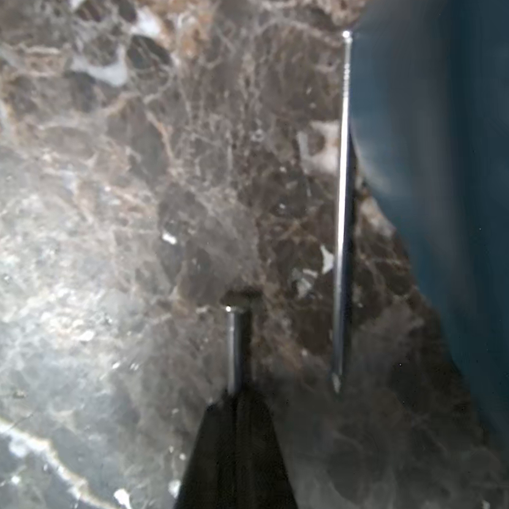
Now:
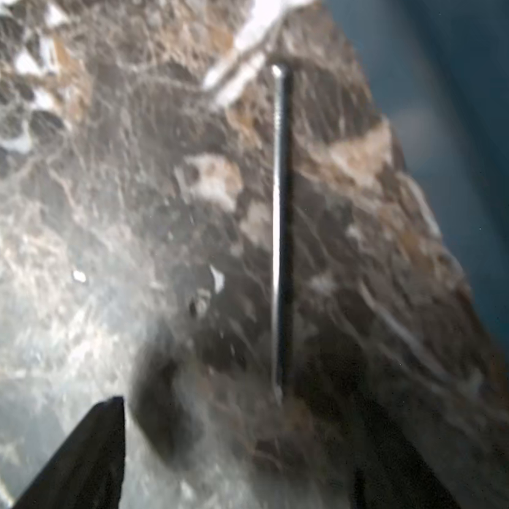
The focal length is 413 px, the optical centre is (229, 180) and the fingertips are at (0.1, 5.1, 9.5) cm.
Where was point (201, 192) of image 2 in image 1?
[324, 163]
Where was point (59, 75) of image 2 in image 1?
out of view
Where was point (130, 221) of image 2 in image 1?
[237, 185]
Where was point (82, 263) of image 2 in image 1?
[174, 225]
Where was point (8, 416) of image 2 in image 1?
[67, 381]
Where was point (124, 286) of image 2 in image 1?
[220, 255]
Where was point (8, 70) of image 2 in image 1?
out of view
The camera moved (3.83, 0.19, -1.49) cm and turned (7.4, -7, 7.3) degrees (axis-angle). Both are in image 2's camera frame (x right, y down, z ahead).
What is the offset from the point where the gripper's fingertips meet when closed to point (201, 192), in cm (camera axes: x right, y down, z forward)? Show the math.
In image 1: (324, 163)
Lens distortion: small
With the camera's turn undone = (324, 163) rotated by (-7.4, 7, -7.3) degrees = (379, 201)
Parallax in x = 379 - 201 = 178 px
Pixels from centre = 379 - 229 = 150 px
Depth = (focal length * move right - pixels from centre * move ahead) / parallax = (413 * 3.83 - 150 * (-1.49)) / 178 = (1581.79 - (-223.5)) / 178 = 1805.29 / 178 = 10.1 cm
Right of the camera = (x - centre x) * depth / focal length = (201 - 229) * 10.1 / 413 = -0.7 cm
Down from the camera = (y - centre y) * depth / focal length = (192 - 180) * 10.1 / 413 = 0.3 cm
From the fingertips = (right, down, depth) - fingertips = (-0.7, 0.3, 10.1) - (0.1, 5.1, 9.5) = (-0.8, -4.8, 0.6) cm
Is that point where the fingertips would close? no
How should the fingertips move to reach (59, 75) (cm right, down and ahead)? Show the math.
In image 1: out of view, so can't triangulate
Estimated depth ≈ 10.5 cm
Right of the camera ≈ -4.3 cm
Down from the camera ≈ -2.5 cm
From the fingertips = (right, down, depth) - fingertips = (-4.3, -2.5, 10.5) - (0.1, 5.1, 9.5) = (-4.4, -7.6, 1.0) cm
Is that point where the fingertips would close? no
